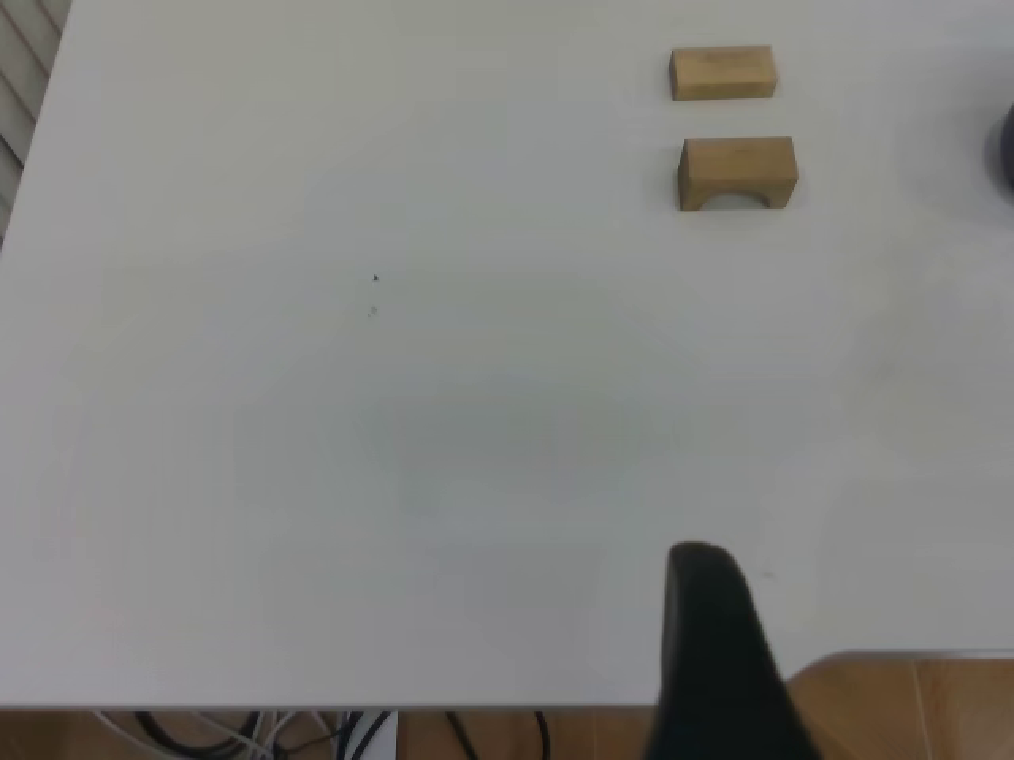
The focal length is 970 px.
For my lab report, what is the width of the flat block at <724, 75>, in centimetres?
About 3.0 cm.
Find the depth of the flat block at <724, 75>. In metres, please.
I'd say 0.588 m.
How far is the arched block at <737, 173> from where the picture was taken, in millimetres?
Approximately 540 mm.
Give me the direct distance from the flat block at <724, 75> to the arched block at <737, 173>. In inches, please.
It comes to 3.3 in.
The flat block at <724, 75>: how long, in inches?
Around 2.5 in, longest side.
